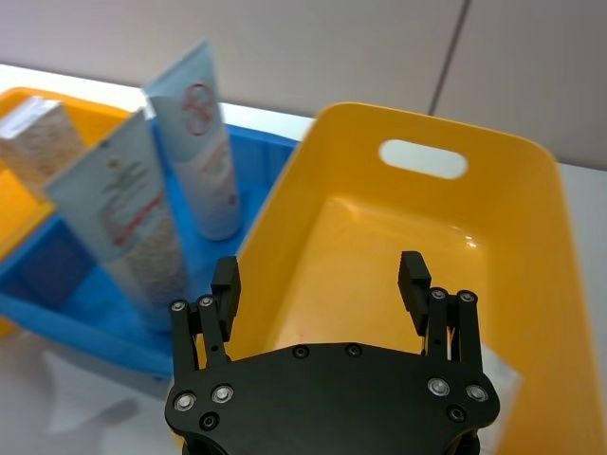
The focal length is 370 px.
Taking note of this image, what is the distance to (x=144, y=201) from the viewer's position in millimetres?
228

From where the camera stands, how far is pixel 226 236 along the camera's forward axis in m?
0.368

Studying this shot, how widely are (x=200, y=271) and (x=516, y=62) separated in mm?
400

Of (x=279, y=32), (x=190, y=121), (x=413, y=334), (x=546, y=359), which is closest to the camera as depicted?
(x=546, y=359)

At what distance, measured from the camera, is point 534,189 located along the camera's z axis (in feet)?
1.000

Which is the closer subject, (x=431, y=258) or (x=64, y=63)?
(x=431, y=258)

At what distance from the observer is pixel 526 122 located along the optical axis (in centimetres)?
45.0

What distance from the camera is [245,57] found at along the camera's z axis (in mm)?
475

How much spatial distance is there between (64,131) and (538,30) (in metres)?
0.476

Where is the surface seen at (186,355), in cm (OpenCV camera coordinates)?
(-4.2, 4.6, 13.2)

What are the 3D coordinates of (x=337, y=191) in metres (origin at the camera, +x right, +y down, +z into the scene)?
(0.035, -0.037, 0.407)

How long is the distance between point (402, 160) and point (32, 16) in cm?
53.1

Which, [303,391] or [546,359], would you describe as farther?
[546,359]

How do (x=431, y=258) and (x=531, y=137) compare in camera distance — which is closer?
(x=431, y=258)

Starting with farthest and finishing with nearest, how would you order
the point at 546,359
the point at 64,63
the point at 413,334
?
the point at 64,63, the point at 413,334, the point at 546,359

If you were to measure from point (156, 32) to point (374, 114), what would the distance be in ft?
1.084

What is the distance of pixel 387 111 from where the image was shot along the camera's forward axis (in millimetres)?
319

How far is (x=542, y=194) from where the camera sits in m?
0.292

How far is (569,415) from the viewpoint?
19.4 centimetres

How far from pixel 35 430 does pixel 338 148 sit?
0.334 m

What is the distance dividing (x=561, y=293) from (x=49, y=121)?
0.427 meters

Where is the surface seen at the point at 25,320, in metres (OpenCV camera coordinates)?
(-0.184, 0.062, 0.242)

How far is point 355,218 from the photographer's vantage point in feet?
1.312
